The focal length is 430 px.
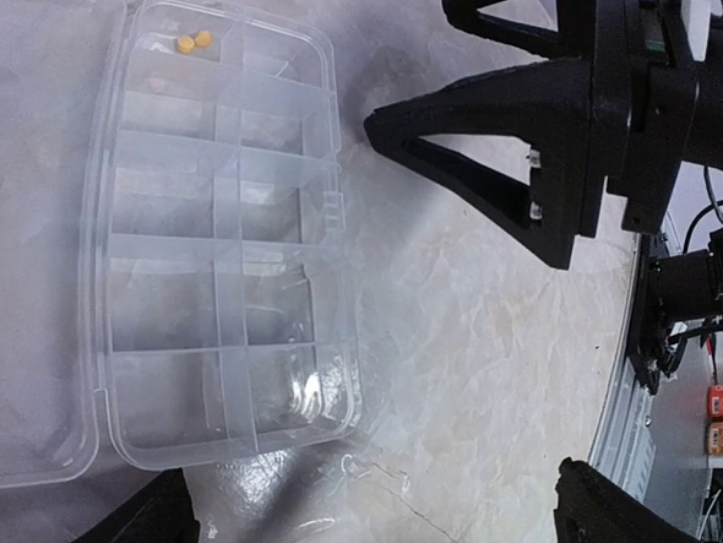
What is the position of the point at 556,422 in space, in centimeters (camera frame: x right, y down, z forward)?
(10.6, 8.1, 20.9)

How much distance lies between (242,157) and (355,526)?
0.123 metres

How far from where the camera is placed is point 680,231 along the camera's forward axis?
0.503m

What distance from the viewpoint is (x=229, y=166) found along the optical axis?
0.124 m

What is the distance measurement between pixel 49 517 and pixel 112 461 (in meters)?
0.023

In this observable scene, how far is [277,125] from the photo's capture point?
13.7 centimetres

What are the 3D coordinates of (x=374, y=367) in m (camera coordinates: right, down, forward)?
(0.004, 0.032, 0.142)

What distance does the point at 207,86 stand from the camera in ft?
0.405

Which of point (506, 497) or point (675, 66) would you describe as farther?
point (506, 497)

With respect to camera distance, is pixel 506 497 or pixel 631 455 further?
pixel 631 455

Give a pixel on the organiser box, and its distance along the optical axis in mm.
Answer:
(227,266), 118 mm

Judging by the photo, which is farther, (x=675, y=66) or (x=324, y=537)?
(x=324, y=537)

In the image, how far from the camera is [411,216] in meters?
0.167

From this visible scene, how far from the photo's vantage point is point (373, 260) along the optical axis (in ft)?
0.495

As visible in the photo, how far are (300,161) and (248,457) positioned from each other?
9.4 cm

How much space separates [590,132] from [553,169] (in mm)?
16

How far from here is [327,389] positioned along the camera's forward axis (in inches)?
5.11

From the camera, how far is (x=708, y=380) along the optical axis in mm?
536
